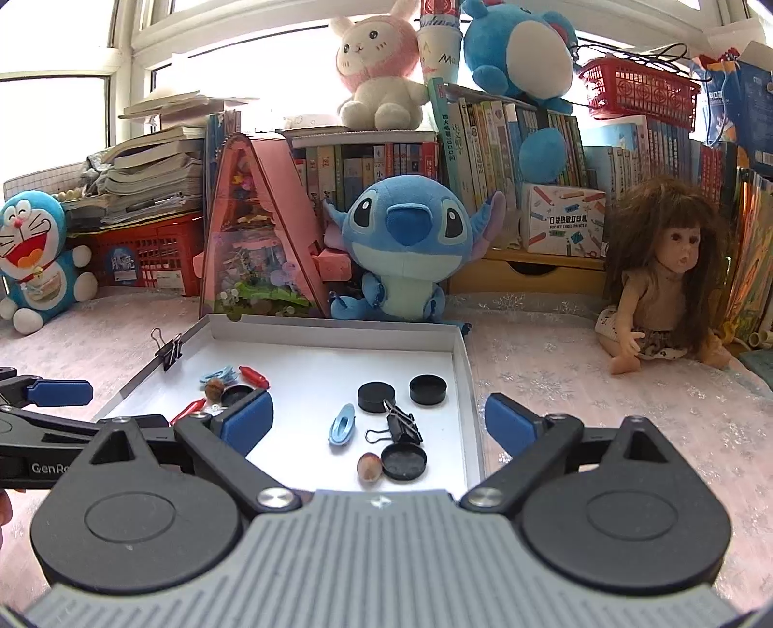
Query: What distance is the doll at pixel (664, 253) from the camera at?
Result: ~13.0 in
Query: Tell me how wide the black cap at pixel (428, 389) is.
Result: ~1.3 in
